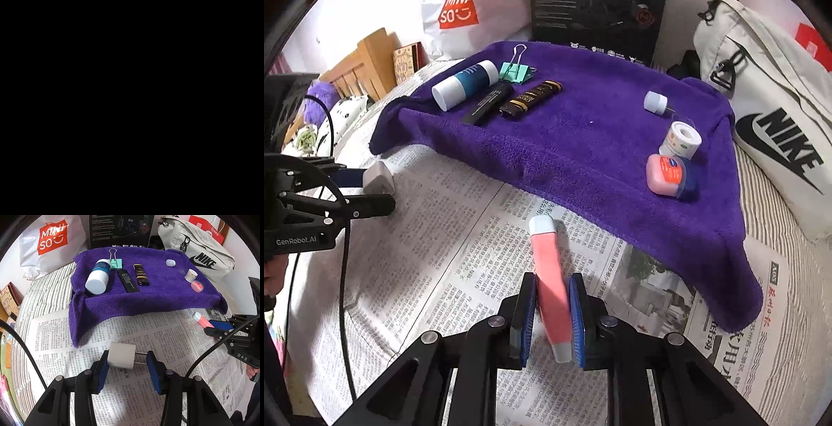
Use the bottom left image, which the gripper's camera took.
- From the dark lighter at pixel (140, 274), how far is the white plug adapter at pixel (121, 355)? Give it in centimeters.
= 16.2
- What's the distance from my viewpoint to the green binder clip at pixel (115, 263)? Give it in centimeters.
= 19.4
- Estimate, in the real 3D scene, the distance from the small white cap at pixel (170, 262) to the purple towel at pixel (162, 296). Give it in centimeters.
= 18.9
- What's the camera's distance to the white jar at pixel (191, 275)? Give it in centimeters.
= 19.9
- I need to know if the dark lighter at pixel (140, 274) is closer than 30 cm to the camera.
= yes
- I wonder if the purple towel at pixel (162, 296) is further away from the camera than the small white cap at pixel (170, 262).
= no
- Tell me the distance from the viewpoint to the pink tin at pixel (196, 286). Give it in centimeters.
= 18.8
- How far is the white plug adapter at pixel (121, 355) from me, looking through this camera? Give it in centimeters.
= 10.1
